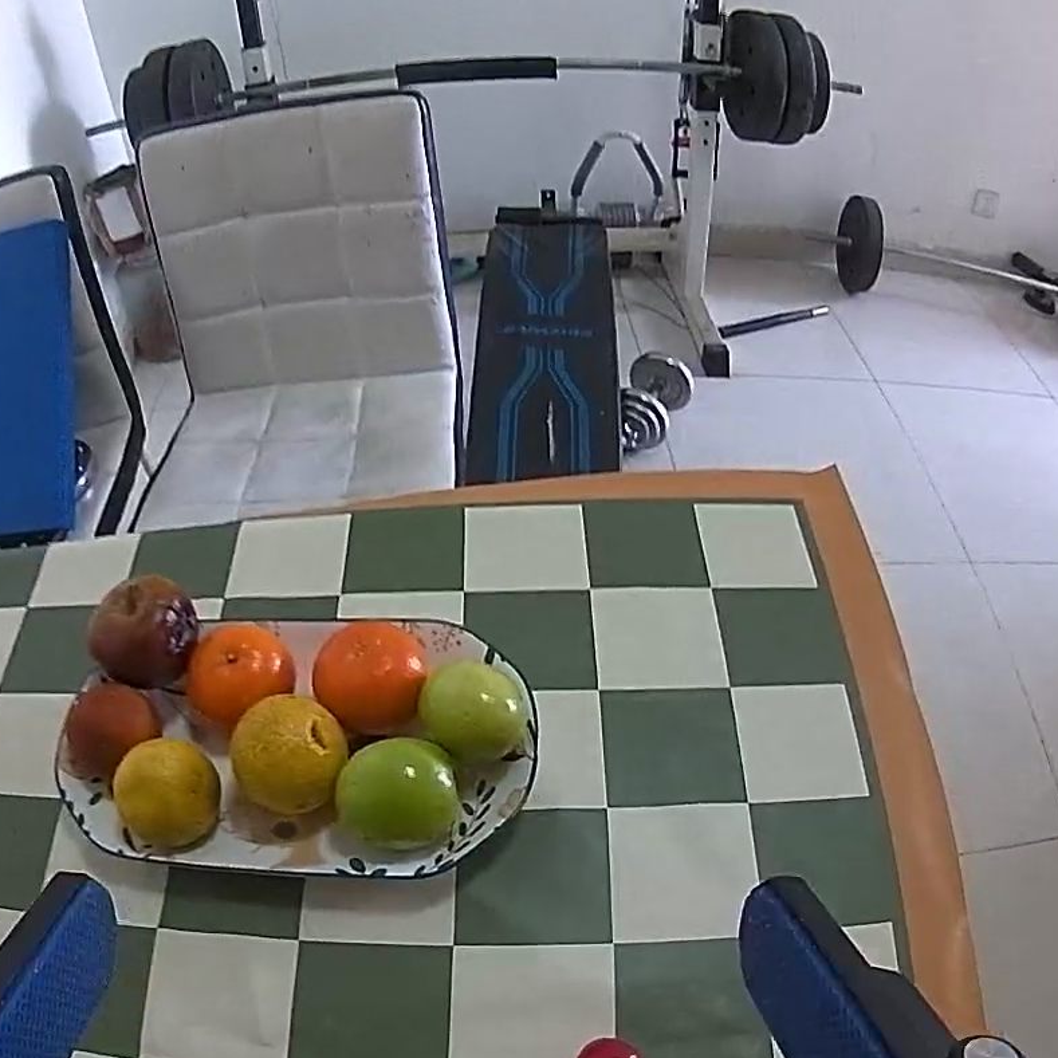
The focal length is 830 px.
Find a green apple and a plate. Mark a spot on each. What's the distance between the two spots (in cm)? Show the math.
Green apple: at (397, 798), depth ≈ 39.6 cm
Plate: at (255, 841), depth ≈ 43.6 cm
Gap across the image ≈ 8.5 cm
Depth gap = 43.6 − 39.6 = 4.0 cm
Total distance = √(gap across the image² + depth gap²) = √(8.5² + 4.0²) = 9.4 cm
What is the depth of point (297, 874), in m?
0.406
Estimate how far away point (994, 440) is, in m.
1.609
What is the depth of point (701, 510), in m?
0.554
